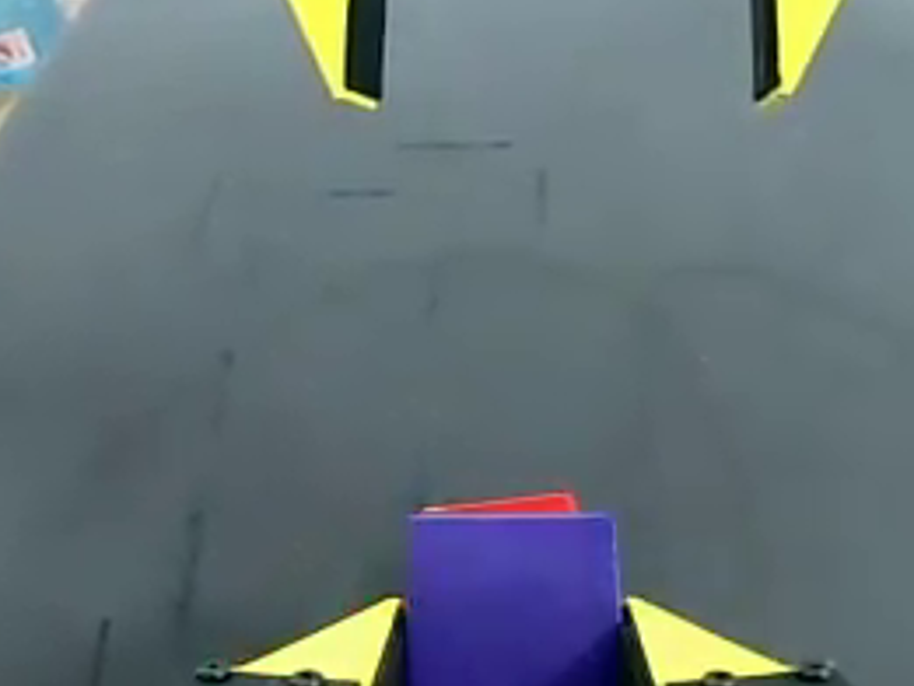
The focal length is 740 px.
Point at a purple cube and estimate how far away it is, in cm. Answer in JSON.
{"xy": [513, 593], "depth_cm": 10.4}
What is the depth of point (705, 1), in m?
0.442
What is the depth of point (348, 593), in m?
0.243
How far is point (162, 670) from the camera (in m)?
0.222
